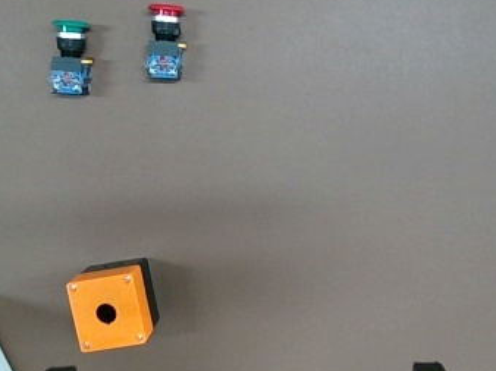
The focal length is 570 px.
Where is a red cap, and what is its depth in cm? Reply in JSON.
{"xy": [170, 10], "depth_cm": 58.9}
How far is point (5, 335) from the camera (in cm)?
66.5
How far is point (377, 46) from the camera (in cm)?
61.7
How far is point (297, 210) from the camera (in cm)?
64.1
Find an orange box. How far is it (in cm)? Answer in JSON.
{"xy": [112, 298], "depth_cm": 59.1}
